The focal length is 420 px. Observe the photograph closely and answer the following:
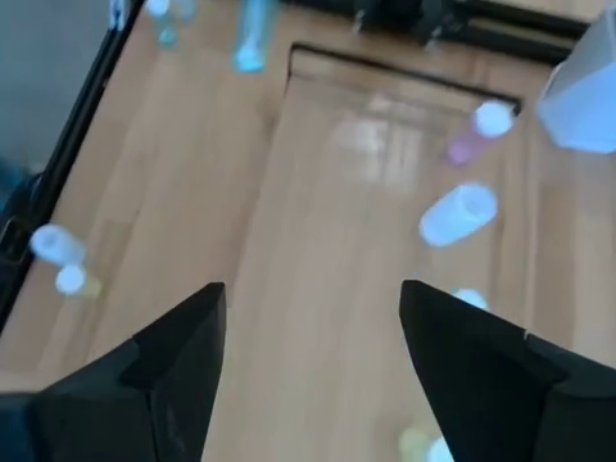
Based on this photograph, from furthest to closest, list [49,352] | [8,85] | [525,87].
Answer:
[8,85] → [525,87] → [49,352]

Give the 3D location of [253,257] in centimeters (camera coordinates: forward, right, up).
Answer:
(32.4, -4.3, -2.0)

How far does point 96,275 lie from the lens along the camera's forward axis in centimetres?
44.4

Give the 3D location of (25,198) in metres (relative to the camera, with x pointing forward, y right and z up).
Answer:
(0.429, -0.308, 0.036)

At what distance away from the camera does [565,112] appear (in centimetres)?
54.4

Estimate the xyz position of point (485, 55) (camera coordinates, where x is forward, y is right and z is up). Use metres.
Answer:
(0.606, 0.250, 0.248)

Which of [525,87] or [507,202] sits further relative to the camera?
[525,87]

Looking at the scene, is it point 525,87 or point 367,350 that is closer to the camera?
point 367,350

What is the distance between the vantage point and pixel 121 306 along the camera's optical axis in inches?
17.22

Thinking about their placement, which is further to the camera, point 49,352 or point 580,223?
point 580,223

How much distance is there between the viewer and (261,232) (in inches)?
13.03

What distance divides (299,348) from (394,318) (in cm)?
7.6

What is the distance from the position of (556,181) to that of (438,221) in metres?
0.326

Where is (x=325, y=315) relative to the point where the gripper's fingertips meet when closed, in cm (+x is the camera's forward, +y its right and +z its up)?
(20.9, 1.0, -4.5)

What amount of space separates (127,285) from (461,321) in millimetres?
431

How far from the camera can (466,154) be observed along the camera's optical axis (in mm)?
357

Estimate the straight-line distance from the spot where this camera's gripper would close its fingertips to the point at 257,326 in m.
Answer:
0.210

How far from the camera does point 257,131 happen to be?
523 millimetres

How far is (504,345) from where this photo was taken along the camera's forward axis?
72mm

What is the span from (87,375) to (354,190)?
30.9 cm

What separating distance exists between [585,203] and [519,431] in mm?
584

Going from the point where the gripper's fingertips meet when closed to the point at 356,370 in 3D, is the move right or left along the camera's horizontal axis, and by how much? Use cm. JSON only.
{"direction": "right", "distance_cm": 3.3}

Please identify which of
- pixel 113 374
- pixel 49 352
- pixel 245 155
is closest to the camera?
pixel 113 374

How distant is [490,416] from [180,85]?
54.5cm

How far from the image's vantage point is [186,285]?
0.453 metres

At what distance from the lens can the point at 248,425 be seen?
0.944ft

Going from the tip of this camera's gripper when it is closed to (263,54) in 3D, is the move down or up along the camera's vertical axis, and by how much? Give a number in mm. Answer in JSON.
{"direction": "up", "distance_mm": 131}
